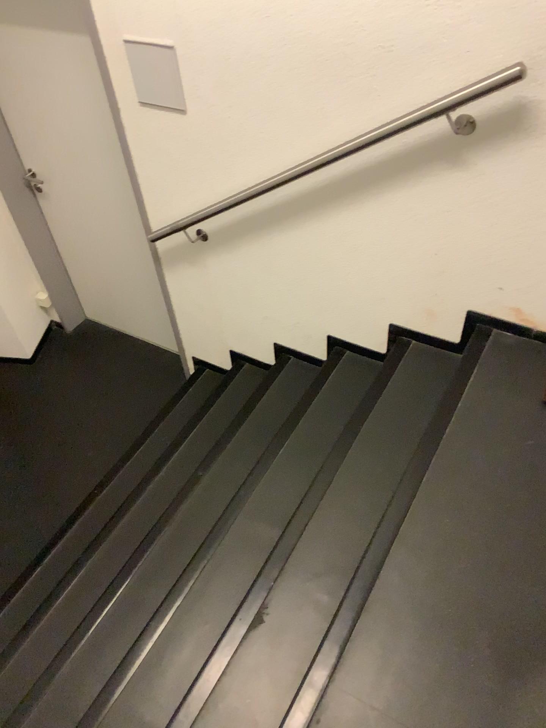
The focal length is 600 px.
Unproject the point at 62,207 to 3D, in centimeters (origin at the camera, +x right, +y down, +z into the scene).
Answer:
(-109, -78, 315)

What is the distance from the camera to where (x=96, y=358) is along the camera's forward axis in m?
3.57

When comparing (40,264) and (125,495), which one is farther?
(40,264)

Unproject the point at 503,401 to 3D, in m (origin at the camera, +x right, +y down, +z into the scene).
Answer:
(0.70, 0.14, 1.83)

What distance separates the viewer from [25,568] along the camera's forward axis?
252 cm

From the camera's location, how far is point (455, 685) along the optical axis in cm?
132

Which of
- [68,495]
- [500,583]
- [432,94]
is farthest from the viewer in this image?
[68,495]

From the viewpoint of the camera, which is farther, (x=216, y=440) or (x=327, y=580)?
(x=216, y=440)

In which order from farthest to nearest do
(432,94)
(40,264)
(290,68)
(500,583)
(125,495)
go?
(40,264) → (125,495) → (290,68) → (432,94) → (500,583)

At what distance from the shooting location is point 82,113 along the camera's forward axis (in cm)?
258

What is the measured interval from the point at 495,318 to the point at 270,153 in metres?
0.94

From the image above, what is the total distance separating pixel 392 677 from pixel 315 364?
1462 millimetres

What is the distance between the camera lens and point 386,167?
1.85 metres

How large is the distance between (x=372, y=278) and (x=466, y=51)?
833mm

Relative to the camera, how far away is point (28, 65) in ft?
8.41

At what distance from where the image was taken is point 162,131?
2217mm

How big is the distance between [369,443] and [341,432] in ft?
0.56

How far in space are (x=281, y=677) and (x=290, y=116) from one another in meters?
1.61

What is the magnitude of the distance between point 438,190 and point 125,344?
233cm

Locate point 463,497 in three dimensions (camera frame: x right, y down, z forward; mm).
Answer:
(516, 380, 1624)

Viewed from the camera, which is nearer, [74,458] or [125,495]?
[125,495]

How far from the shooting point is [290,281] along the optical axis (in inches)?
95.2

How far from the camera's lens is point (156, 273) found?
2.84 metres
